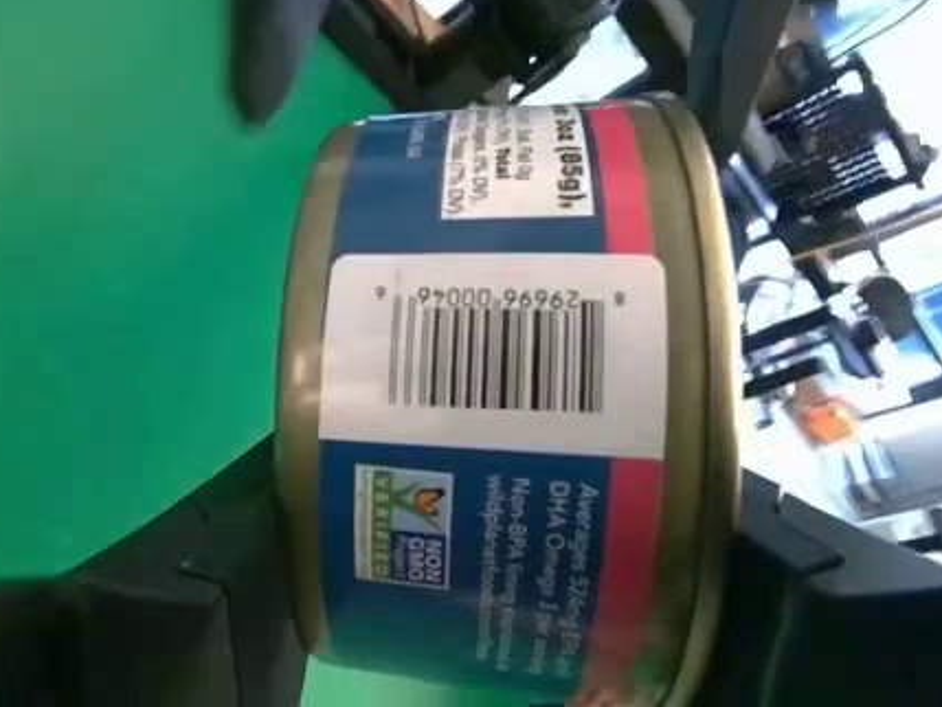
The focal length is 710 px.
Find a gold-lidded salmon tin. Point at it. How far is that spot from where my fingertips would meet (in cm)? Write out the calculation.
Where the fingertips would meet: at (468, 434), depth: about 10.9 cm
Gold-lidded salmon tin: at (508, 396), depth: about 6.6 cm
Forward = object depth - fingertip depth = 6.6 - 10.9 = -4.3 cm
Right of the fingertips: about 0.0 cm
Down from the fingertips: about -1.1 cm
Straight-line distance = sqrt(forward^2 + right^2 + down^2) = sqrt((-4.3)^2 + 0.0^2 + (-1.1)^2) = 4.4 cm
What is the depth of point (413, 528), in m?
0.069
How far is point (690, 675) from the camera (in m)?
0.074
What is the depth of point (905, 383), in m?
3.725
